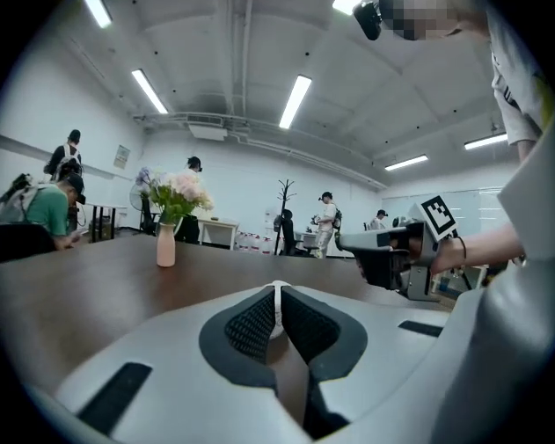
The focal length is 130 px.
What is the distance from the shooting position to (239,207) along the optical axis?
312.1 centimetres

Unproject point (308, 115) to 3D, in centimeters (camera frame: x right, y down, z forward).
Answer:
(73.5, -253.8, 263.0)

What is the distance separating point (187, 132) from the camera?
108.63 inches

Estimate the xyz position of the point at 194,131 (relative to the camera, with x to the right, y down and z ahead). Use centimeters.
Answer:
(-192.4, -211.2, 244.7)

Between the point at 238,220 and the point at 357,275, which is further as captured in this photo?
the point at 238,220

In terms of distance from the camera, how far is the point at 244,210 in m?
3.142

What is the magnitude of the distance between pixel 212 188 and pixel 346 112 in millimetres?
3579

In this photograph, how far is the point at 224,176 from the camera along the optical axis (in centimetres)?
304.0

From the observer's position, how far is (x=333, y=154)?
3537 mm

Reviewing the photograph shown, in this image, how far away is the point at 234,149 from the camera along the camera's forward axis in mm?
3072

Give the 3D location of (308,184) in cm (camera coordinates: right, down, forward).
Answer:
(84.0, -103.4, 350.9)

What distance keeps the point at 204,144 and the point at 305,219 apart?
3.311 meters

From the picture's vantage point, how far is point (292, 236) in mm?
1896

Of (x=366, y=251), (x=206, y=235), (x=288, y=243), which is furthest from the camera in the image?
(x=206, y=235)

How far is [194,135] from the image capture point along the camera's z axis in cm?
263.5

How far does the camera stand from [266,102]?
227.9 centimetres

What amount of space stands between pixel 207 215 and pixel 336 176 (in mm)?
3746

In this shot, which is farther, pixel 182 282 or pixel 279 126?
pixel 279 126

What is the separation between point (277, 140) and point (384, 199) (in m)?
3.998

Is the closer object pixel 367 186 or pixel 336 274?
pixel 336 274

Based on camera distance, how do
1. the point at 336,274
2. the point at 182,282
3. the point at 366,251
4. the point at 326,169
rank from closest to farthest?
1. the point at 366,251
2. the point at 182,282
3. the point at 336,274
4. the point at 326,169

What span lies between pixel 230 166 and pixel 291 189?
1.649 meters

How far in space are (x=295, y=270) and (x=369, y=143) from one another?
14.167ft
